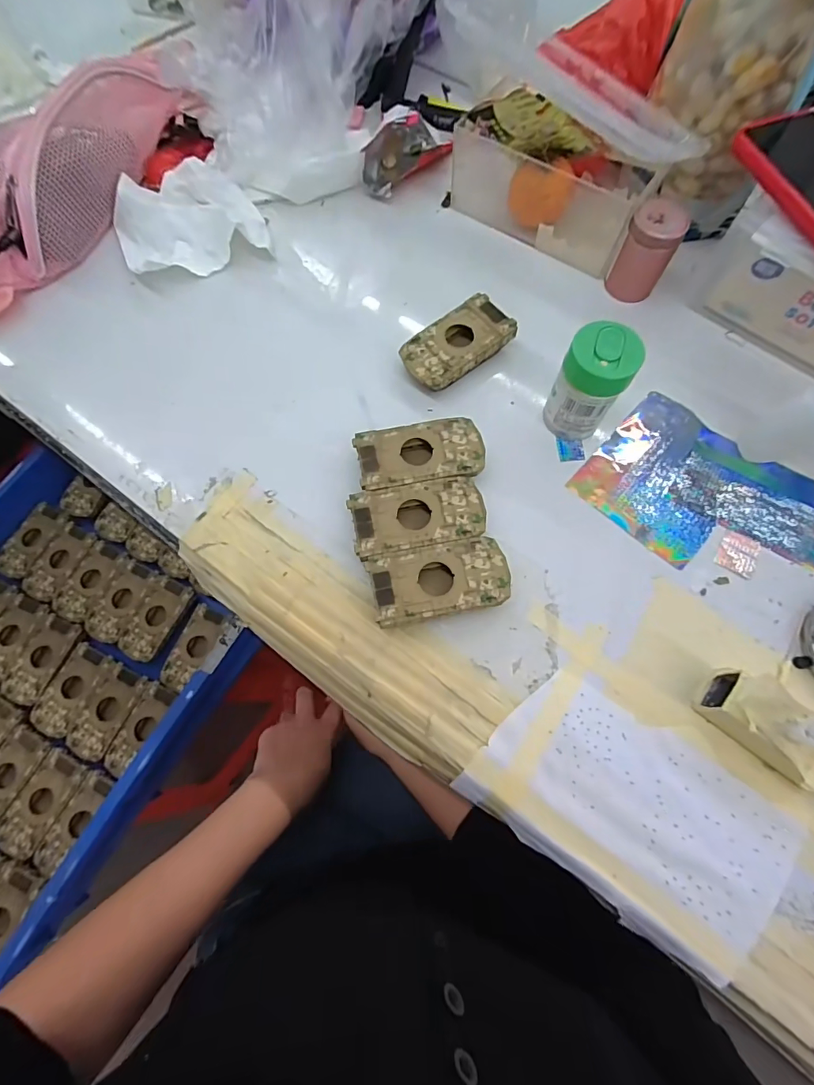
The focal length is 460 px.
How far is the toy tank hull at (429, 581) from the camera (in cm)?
32.8
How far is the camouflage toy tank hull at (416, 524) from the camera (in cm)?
34.6
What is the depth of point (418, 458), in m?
0.348
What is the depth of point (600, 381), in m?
0.327
